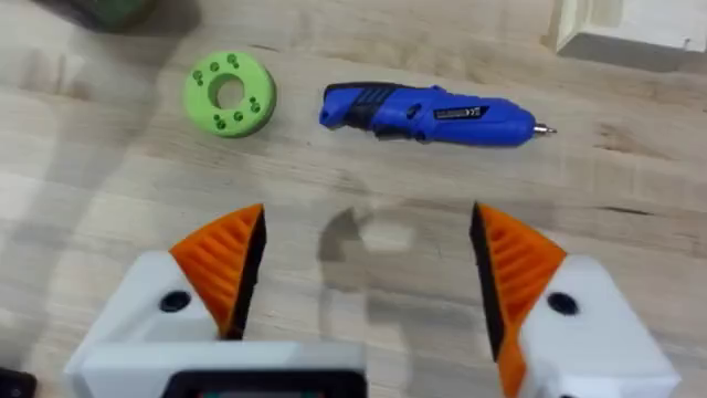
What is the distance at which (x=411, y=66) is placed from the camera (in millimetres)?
421

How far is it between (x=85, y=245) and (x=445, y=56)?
0.42 metres

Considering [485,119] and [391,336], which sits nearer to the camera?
[485,119]

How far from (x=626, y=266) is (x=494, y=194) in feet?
0.48

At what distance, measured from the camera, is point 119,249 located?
418 millimetres

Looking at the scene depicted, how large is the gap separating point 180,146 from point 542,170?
37.4 cm

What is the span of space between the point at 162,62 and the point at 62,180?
164mm

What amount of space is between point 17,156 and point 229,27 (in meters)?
0.27

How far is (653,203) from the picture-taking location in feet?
1.31

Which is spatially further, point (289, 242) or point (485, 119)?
point (289, 242)

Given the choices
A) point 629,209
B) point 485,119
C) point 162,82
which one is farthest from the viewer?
point 162,82

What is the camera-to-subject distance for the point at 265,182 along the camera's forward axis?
0.42 m

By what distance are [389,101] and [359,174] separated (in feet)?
0.26

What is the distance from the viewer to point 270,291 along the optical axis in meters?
0.41

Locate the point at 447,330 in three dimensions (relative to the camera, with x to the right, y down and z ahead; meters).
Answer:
(0.088, 0.136, 0.400)

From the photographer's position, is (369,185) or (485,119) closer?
(485,119)

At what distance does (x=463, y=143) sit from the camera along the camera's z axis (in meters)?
0.41

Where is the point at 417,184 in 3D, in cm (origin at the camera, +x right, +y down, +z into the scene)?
(5.9, -0.9, 41.1)

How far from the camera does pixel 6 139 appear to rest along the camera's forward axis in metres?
0.43

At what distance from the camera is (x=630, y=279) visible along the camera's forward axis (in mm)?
396

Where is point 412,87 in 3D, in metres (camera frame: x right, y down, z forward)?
(0.052, -0.102, 0.392)

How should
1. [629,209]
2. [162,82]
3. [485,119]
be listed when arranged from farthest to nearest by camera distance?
[162,82], [629,209], [485,119]

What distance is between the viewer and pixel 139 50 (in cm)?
43.5
